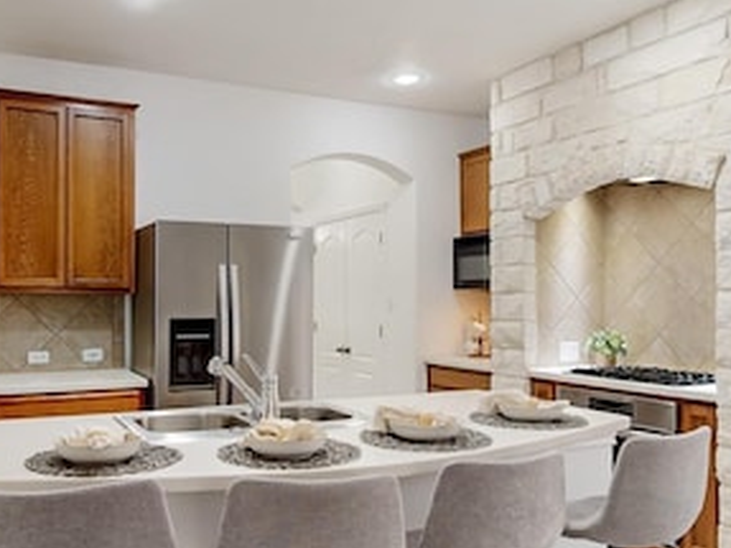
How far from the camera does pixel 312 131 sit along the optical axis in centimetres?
581

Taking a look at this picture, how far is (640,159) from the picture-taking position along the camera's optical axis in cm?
402

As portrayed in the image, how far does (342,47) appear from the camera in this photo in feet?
15.5

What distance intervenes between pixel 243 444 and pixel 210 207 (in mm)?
3257

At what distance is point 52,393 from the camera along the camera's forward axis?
14.2ft

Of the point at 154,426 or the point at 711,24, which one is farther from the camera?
the point at 711,24

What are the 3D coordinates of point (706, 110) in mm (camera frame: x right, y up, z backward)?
(1520, 724, -3649)

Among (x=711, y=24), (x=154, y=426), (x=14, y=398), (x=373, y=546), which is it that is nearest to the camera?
(x=373, y=546)

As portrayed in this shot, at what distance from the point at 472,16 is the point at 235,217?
211 cm

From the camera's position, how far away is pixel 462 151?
247 inches

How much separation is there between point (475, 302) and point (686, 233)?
204 centimetres

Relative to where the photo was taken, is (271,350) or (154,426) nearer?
(154,426)

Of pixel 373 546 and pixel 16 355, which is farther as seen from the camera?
pixel 16 355

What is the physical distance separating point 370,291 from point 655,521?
4.60 meters

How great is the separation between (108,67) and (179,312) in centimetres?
162

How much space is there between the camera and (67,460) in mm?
2116

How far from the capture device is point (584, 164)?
4396 millimetres

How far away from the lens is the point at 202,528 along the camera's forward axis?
2.29 metres

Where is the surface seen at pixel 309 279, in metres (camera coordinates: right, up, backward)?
(-0.31, -0.03, -4.98)

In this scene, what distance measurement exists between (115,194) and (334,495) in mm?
3439

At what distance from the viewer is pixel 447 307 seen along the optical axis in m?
6.11

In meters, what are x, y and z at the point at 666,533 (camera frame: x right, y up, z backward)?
(0.86, -0.75, -2.33)

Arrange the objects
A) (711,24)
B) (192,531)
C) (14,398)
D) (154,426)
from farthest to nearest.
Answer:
(14,398) > (711,24) > (154,426) > (192,531)
